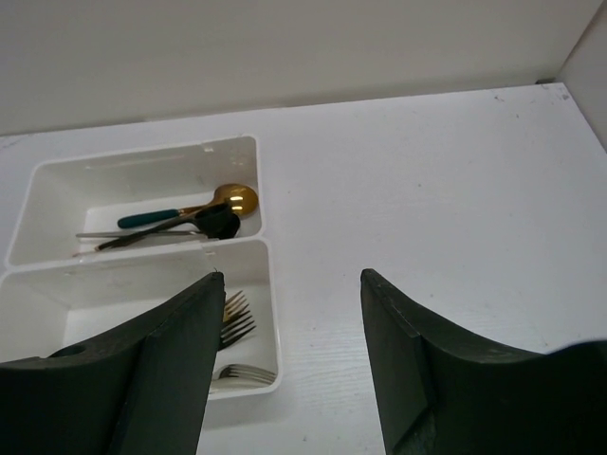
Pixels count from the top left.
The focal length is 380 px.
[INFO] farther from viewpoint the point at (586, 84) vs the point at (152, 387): point at (586, 84)
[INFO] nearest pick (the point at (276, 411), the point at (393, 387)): point at (393, 387)
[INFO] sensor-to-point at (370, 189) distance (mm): 499
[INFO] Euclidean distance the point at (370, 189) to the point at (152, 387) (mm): 446
